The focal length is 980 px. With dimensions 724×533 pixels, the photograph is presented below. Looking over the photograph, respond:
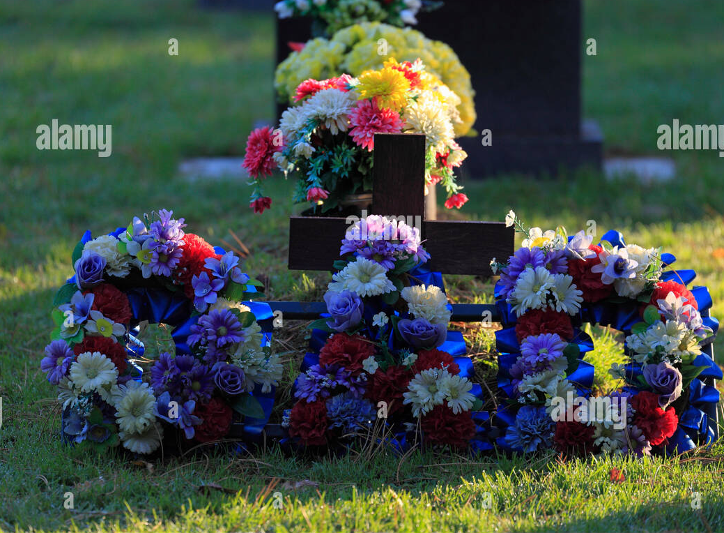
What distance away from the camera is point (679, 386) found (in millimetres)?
3527

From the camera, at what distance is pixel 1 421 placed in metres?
3.87

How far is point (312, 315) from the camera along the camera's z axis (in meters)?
3.79

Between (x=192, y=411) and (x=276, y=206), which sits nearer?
(x=192, y=411)

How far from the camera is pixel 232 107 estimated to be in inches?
386

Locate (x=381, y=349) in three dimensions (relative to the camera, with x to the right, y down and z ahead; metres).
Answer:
(0.07, 0.31, 3.65)

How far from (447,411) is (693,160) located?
5.72 m

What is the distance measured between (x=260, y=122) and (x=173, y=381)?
15.6 feet

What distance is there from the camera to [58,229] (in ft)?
21.7

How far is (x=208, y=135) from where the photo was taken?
889 centimetres

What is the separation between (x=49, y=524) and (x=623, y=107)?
324 inches

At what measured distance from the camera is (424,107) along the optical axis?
3996mm

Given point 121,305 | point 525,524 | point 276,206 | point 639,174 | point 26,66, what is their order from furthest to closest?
point 26,66
point 639,174
point 276,206
point 121,305
point 525,524

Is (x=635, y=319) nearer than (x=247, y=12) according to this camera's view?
Yes

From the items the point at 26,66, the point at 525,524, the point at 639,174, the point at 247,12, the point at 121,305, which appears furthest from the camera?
the point at 247,12

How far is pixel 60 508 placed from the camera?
10.4 ft

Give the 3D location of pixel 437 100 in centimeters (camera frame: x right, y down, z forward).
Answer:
(32, -71, 417)

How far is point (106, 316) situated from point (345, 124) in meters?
1.21

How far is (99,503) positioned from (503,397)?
1.59 metres

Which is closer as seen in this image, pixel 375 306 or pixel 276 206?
pixel 375 306

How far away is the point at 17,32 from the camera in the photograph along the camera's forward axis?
469 inches

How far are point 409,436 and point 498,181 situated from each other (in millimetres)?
4343

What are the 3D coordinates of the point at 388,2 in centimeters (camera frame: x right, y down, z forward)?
(16, -160, 592)
